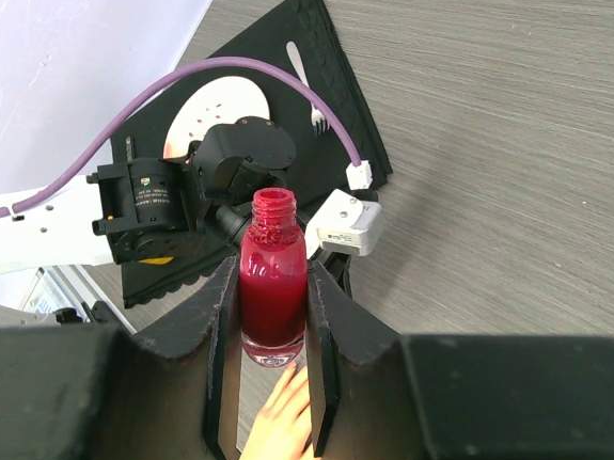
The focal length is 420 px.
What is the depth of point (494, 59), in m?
0.469
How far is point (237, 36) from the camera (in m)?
0.694
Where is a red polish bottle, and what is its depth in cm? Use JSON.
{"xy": [272, 249], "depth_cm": 11.5}
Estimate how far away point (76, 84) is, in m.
0.738
